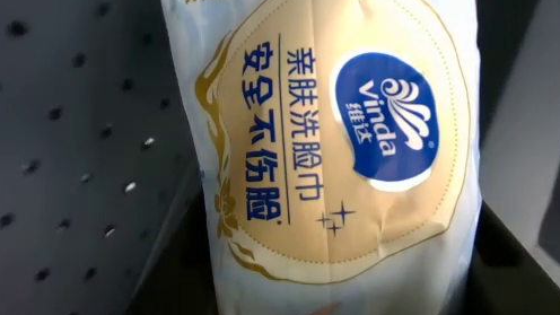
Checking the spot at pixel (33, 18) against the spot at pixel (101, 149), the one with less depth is the spot at pixel (33, 18).
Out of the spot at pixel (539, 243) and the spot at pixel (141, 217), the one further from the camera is the spot at pixel (141, 217).
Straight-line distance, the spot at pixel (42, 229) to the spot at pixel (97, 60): eight centimetres.
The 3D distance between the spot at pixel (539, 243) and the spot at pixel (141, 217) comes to twenty-two centimetres.
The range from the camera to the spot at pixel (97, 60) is eighteen centimetres.
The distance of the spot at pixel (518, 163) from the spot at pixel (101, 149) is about twenty-three centimetres.
